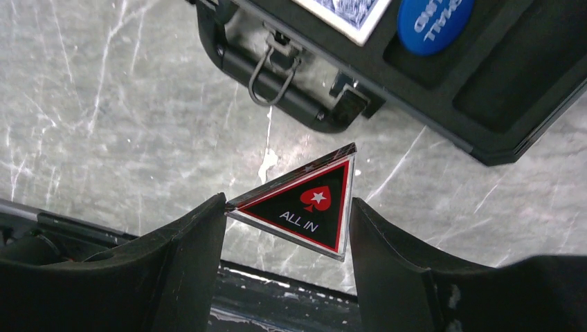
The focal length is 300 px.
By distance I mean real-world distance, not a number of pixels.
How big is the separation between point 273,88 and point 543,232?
0.255 metres

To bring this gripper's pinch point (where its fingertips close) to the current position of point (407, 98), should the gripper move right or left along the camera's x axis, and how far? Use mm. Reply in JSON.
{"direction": "right", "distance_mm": 74}

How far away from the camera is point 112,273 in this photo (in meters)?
0.057

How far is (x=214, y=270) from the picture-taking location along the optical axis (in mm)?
126

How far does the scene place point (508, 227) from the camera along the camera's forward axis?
0.255m

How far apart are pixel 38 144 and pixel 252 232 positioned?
26.8 centimetres

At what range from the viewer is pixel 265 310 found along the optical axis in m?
0.345

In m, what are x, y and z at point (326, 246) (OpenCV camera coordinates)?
(0.014, 0.043, 0.159)

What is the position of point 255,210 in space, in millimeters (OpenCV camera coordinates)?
(-21, 22, 146)

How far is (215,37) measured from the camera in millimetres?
226

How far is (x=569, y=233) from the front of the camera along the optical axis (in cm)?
24.5

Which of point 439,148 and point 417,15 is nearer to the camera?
point 417,15

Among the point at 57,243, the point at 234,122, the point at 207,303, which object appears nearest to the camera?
the point at 207,303

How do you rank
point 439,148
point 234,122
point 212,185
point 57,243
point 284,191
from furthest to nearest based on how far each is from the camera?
point 57,243, point 212,185, point 234,122, point 439,148, point 284,191

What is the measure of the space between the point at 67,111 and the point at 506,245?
44.9 centimetres

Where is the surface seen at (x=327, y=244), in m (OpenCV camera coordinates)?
(0.015, 0.042, 0.158)

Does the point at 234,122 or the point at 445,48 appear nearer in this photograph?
the point at 445,48

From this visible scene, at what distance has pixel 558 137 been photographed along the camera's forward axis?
22.5 centimetres

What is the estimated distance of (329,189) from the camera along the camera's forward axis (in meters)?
0.139

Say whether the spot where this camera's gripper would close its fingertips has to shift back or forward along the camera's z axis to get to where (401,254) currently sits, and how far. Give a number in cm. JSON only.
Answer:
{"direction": "back", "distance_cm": 7.3}

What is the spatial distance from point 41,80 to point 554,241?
20.12 inches

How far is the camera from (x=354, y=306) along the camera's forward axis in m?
0.317

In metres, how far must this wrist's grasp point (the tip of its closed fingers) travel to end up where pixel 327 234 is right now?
0.027

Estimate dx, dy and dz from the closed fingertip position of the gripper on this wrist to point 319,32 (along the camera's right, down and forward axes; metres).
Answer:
(0.018, -0.101, 0.037)

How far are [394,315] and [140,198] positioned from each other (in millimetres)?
327

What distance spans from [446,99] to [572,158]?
5.13 inches
